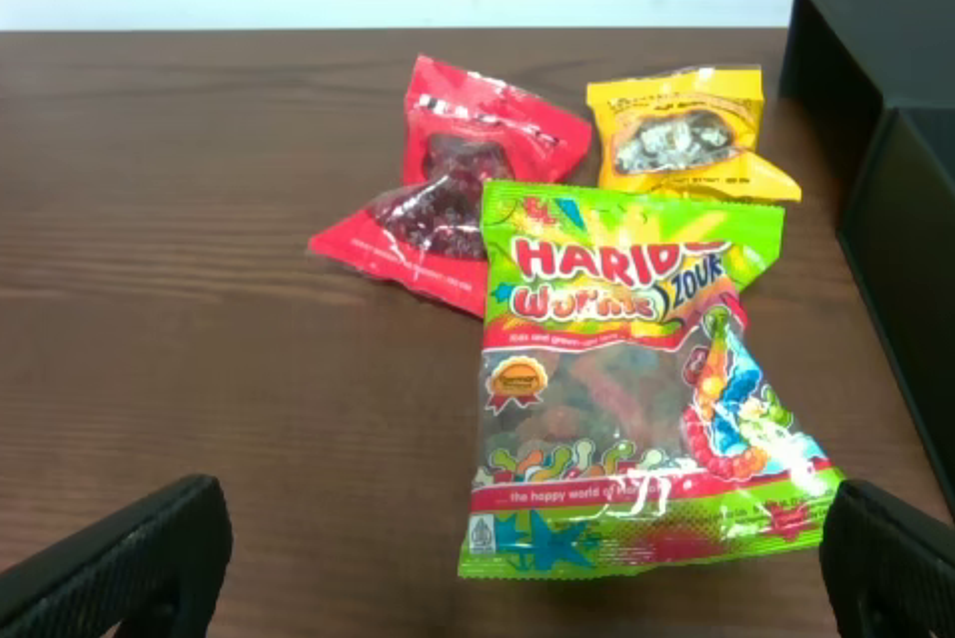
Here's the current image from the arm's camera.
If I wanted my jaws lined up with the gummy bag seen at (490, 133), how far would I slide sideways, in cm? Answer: left 1.6
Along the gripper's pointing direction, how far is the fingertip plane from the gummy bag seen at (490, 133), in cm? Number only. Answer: 28.8
